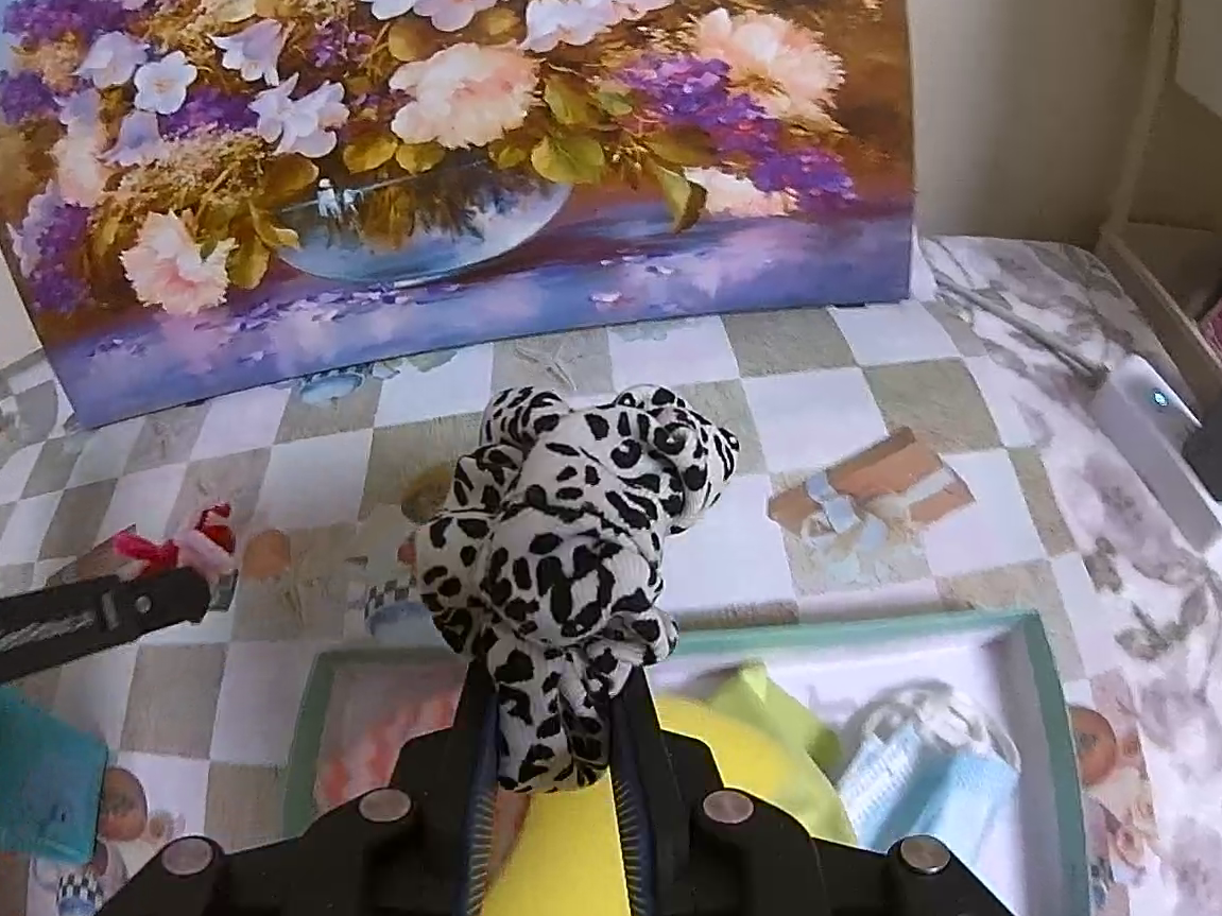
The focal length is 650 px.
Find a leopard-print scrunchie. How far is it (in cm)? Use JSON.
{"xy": [573, 522], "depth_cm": 10.1}
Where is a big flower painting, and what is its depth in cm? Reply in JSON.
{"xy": [430, 92], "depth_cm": 28.0}
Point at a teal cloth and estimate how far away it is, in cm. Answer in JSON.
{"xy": [27, 777], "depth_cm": 20.3}
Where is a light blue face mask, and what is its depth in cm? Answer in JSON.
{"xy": [929, 766], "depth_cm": 19.0}
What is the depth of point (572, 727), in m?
0.104
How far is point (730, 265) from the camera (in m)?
0.335
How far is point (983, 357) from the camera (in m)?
0.303
